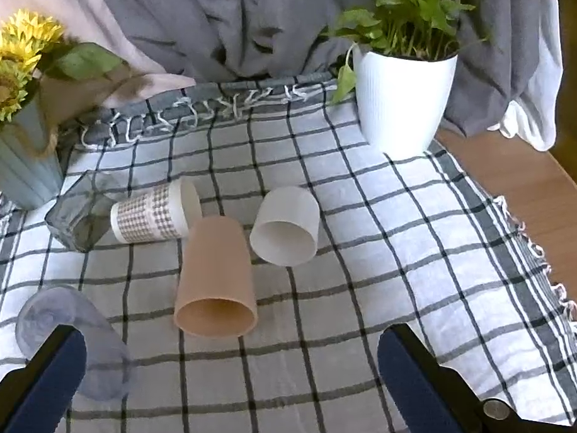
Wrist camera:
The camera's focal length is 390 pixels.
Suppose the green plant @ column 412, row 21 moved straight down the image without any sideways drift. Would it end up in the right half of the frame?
Yes.
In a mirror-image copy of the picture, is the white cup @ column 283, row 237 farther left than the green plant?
No.
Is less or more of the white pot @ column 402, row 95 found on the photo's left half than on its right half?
Less.
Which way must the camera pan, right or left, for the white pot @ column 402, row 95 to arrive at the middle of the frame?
Right.
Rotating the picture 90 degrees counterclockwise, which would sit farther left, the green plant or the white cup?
The green plant.
